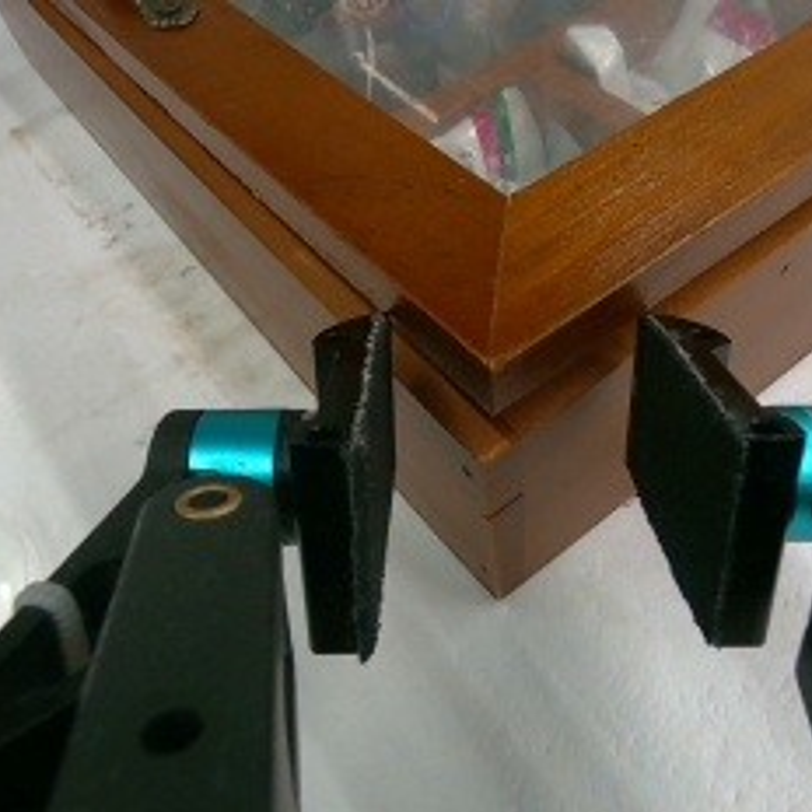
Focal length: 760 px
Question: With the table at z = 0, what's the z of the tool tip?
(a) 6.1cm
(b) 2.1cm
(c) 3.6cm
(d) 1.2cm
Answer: (c)

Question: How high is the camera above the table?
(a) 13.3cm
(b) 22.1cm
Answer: (a)

